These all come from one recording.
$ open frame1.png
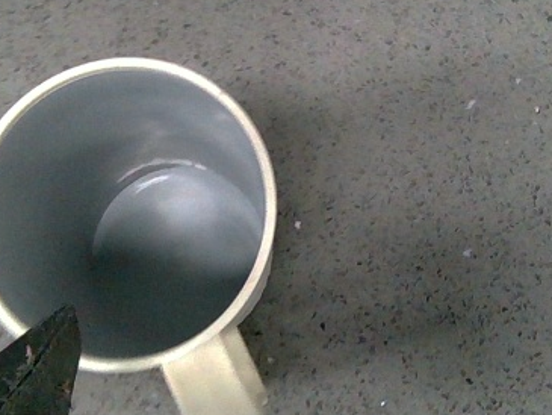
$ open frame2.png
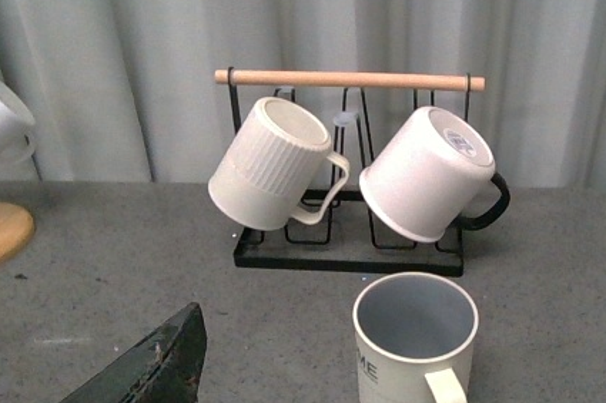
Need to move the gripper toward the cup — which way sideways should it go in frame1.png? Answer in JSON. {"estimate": "left"}
